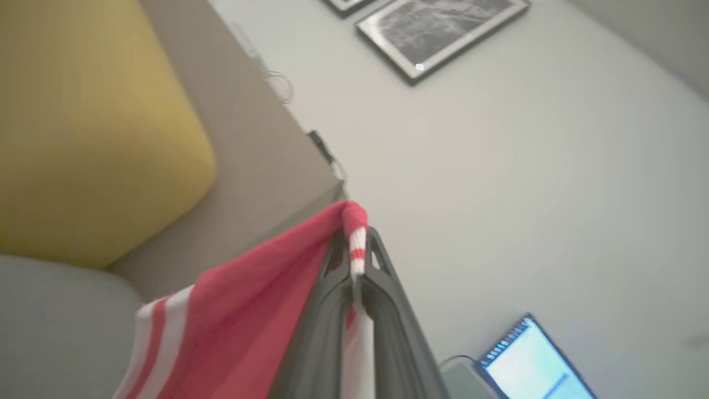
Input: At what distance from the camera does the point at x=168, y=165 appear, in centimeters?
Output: 51.6
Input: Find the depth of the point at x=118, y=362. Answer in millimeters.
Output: 462
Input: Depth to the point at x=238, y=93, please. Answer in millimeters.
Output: 922
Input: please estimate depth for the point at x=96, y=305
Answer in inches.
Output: 19.7
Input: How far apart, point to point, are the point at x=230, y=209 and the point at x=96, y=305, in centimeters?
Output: 33.1
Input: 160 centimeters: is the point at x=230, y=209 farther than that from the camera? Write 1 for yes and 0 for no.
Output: 0
